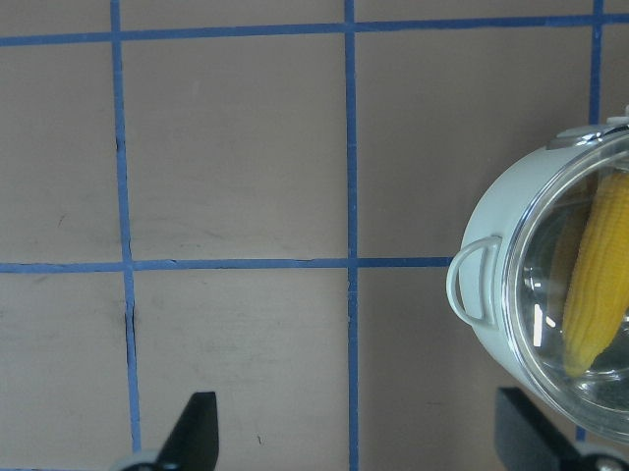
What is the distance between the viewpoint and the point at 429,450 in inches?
19.19

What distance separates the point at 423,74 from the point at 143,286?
364mm

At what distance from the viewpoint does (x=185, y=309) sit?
48.6 cm

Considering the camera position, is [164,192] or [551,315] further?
[164,192]

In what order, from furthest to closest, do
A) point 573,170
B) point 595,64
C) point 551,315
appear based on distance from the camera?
1. point 595,64
2. point 551,315
3. point 573,170

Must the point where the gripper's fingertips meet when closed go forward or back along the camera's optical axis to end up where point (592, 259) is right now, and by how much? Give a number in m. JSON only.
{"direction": "forward", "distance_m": 0.222}

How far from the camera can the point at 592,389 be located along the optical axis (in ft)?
1.288

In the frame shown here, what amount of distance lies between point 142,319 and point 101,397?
102 millimetres

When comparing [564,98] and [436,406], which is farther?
[436,406]

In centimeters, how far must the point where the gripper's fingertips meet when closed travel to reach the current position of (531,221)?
22.9

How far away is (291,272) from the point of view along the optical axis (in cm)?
47.7

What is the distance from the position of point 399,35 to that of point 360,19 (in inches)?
1.67

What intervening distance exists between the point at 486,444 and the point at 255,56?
0.473 metres

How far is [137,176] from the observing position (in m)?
0.476

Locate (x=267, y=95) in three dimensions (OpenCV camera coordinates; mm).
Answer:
(-52, -142, 463)

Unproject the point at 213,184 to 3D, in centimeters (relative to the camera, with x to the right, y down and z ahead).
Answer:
(-10.9, -5.2, 47.3)

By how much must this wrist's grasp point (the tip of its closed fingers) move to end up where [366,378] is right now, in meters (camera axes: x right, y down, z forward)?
(0.039, 0.095, 0.323)

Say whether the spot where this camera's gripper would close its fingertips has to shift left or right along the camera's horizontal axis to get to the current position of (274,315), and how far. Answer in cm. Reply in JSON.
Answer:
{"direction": "left", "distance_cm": 5.9}

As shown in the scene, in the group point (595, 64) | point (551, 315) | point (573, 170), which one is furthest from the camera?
point (595, 64)

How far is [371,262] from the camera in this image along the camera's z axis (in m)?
0.473

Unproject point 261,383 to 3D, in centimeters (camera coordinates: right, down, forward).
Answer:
(-6.1, 16.0, 49.0)

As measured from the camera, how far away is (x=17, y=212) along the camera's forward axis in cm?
48.5

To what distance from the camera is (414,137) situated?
1.508 ft

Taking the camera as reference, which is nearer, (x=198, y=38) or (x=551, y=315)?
(x=551, y=315)

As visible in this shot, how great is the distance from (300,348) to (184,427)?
14.55 inches

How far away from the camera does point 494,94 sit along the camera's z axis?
0.452 meters

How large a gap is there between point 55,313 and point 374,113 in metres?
0.403
